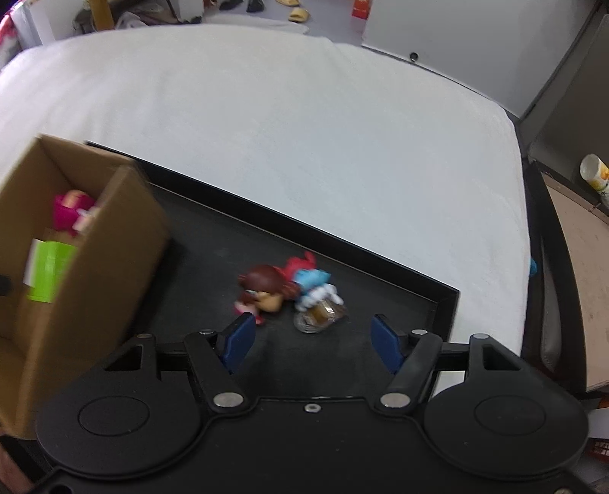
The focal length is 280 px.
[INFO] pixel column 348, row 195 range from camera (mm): 265
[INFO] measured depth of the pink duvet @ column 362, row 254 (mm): pink duvet not found
